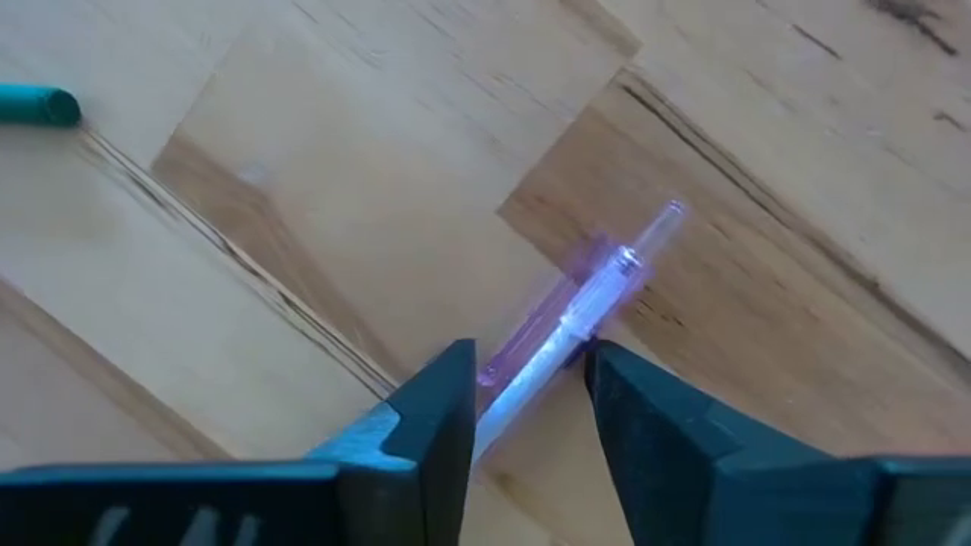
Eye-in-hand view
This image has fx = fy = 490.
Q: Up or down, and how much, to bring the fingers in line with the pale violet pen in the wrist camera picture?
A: up 1.3 centimeters
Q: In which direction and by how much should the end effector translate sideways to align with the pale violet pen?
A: right 0.3 centimeters
